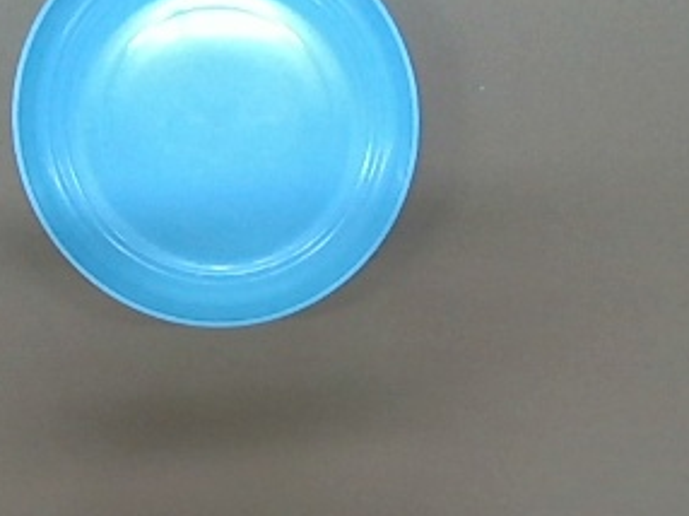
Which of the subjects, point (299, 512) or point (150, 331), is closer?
point (150, 331)

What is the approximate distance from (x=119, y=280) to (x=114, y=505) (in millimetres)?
140

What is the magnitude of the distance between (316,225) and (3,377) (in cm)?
19.2

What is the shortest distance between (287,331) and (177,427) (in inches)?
3.32

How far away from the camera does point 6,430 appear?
0.506m

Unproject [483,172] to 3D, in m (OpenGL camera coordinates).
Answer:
(0.071, 0.043, -0.506)

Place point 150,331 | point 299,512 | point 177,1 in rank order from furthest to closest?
point 299,512 > point 150,331 > point 177,1

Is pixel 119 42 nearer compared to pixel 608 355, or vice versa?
pixel 119 42

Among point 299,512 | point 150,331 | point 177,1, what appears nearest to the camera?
point 177,1

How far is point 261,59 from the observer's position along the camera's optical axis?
47.6 cm

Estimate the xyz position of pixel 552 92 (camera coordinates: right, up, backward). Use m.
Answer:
(0.105, 0.082, -0.501)

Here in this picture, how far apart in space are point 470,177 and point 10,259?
9.71 inches

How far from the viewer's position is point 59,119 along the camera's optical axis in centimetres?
46.4

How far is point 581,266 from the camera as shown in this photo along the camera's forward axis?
0.524 metres

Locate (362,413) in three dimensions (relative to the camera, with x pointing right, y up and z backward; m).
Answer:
(0.009, -0.089, -0.528)

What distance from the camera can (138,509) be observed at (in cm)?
52.6

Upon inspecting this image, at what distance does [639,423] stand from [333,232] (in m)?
0.215

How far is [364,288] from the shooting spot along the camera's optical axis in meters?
0.512

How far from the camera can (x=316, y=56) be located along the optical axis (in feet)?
1.569

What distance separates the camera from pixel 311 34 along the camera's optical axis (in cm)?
47.5

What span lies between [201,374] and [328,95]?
164 mm

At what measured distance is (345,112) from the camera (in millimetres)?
484
